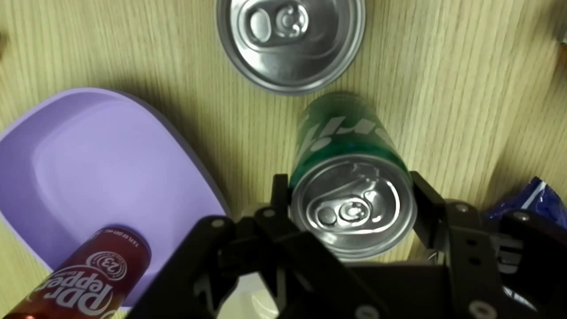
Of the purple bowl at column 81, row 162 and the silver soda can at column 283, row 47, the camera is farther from the purple bowl.
